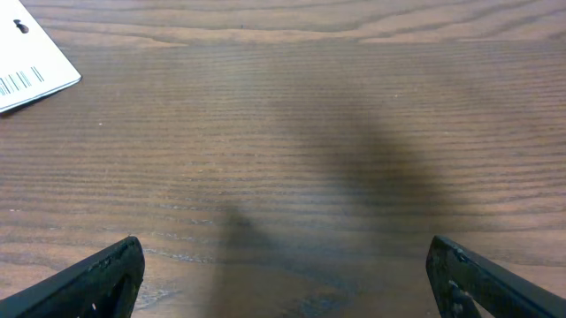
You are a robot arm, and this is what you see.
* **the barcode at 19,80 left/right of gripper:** left
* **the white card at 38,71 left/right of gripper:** left
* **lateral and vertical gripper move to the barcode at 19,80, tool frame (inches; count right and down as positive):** (-7.7, -1.4)
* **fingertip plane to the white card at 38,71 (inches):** 6.0
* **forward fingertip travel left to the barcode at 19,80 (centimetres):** 14.4
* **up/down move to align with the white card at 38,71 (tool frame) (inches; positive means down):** -1.6
